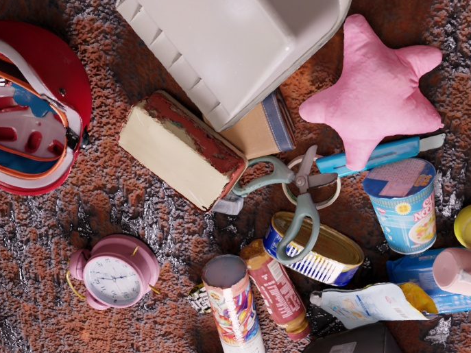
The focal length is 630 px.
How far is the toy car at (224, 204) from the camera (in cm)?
94.2
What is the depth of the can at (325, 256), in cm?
93.3
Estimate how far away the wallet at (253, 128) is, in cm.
87.8
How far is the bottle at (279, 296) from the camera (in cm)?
99.1
